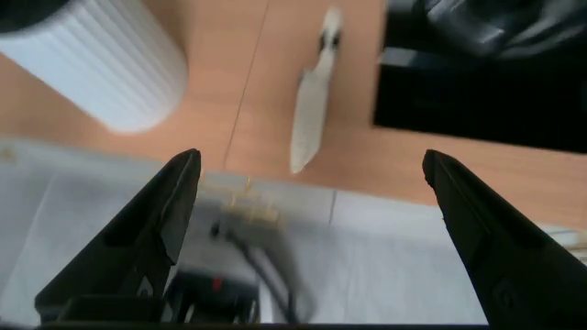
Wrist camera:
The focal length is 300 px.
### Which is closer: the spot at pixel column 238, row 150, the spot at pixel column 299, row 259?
the spot at pixel column 238, row 150

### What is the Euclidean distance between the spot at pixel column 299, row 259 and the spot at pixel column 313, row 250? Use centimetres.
roughly 7 cm

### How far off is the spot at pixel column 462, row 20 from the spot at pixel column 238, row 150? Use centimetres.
roughly 42 cm

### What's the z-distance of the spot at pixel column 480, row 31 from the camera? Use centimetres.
roughly 47 cm

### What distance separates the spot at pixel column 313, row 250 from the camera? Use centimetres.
roughly 118 cm

